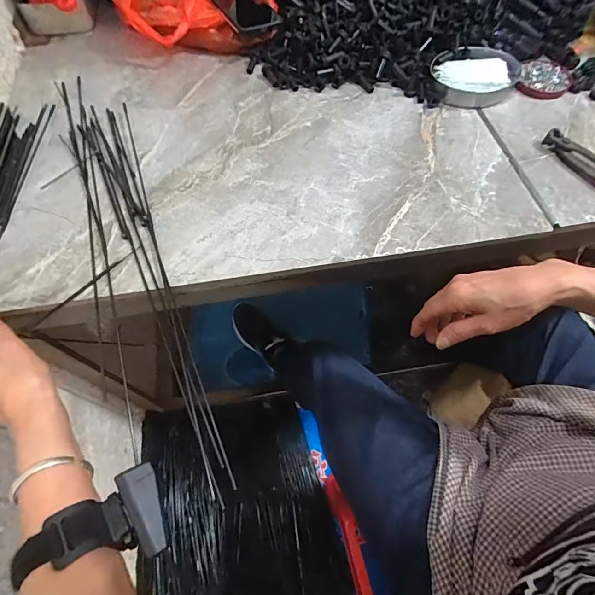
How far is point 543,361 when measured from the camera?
61.7 centimetres

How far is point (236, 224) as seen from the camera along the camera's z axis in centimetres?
43.6

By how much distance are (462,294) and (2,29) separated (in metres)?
0.766

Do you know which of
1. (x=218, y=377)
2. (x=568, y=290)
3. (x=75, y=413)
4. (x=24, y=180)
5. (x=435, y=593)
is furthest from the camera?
(x=218, y=377)

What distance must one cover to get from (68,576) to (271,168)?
44.5 cm

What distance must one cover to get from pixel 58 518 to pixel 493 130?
654mm

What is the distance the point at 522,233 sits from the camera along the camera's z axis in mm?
432

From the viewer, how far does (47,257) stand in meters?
0.408

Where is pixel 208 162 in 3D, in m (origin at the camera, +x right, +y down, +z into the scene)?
(-0.119, -0.180, 0.485)

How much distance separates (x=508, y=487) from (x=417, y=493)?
4.09 inches

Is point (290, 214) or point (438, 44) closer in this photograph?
point (290, 214)

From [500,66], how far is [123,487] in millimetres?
723

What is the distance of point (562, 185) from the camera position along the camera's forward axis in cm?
46.7

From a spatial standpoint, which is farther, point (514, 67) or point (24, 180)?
point (514, 67)

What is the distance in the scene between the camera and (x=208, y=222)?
0.437m

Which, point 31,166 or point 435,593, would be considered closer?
point 435,593

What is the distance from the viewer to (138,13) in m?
0.536

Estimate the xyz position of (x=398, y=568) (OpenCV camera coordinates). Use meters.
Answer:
(0.127, 0.341, 0.456)

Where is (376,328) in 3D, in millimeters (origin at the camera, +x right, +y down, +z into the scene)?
(247, 96, 1144)

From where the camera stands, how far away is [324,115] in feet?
1.742

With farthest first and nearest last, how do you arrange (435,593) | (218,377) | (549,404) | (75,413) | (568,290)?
(218,377), (75,413), (549,404), (435,593), (568,290)

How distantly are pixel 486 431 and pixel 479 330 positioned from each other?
0.280 metres

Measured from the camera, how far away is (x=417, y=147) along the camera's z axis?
50.1 centimetres
